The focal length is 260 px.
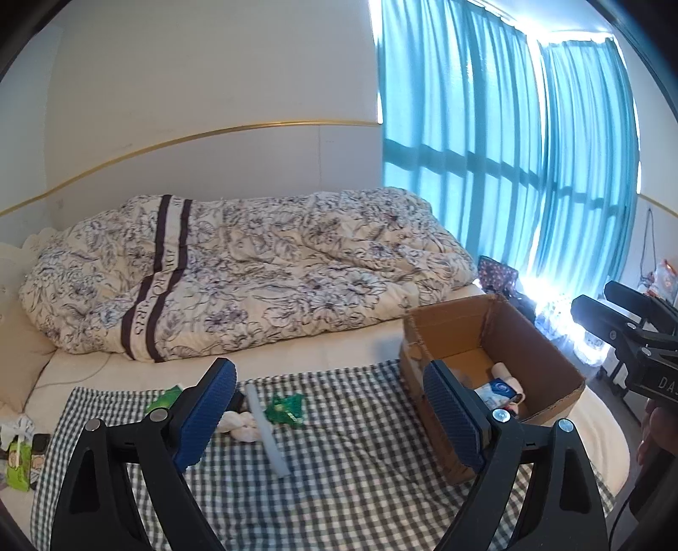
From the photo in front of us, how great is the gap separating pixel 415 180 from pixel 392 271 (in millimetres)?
981

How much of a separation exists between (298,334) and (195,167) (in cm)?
100.8

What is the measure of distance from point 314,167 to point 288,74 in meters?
0.53

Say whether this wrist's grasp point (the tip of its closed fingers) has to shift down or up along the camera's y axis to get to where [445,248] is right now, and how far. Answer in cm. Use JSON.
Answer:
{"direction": "up", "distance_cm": 16.6}

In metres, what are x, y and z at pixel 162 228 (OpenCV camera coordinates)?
(-0.582, -0.219, 0.767)

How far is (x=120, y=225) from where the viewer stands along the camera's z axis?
2.298 ft

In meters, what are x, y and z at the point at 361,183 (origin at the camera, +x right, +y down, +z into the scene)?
(0.173, -0.564, 1.283)

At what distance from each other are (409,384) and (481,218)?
5.494ft

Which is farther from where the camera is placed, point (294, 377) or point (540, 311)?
point (540, 311)

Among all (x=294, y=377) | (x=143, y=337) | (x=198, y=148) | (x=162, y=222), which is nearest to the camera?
(x=294, y=377)

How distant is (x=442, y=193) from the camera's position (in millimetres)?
1449

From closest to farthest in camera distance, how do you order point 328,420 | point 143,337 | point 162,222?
point 328,420 → point 143,337 → point 162,222

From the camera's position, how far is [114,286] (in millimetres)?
660

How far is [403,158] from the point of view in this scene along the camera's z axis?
1.32 m

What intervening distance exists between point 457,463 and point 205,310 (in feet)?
2.09

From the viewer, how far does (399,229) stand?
0.81 m

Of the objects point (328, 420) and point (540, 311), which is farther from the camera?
point (540, 311)

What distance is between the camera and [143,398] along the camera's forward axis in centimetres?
43.5

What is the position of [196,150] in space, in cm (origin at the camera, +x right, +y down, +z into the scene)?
(-63.6, -67.7, 101.4)

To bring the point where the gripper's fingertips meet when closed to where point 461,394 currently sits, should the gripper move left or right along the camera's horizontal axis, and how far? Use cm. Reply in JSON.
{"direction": "right", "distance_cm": 4.9}

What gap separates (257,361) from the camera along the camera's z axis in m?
0.56

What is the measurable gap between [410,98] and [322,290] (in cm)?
129.0

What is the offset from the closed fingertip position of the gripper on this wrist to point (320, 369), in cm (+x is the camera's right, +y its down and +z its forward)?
(-1.6, 13.2, 40.6)

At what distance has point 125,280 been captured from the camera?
0.69m

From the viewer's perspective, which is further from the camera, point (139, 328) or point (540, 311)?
point (540, 311)

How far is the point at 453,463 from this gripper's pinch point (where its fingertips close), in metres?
0.31

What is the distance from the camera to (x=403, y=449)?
350 millimetres
